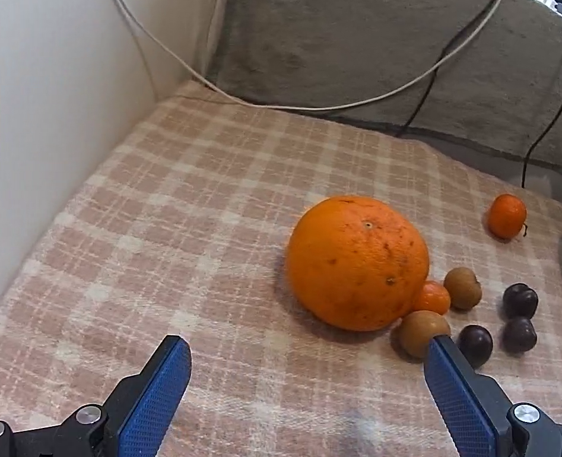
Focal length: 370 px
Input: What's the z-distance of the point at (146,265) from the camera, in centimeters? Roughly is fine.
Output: approximately 19 cm
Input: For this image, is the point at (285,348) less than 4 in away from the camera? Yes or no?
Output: no
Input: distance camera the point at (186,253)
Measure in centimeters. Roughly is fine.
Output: approximately 21 cm
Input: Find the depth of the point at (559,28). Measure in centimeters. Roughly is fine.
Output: approximately 24 cm
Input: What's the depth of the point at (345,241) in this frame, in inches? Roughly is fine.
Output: approximately 6 in
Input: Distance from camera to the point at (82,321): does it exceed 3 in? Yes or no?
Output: yes
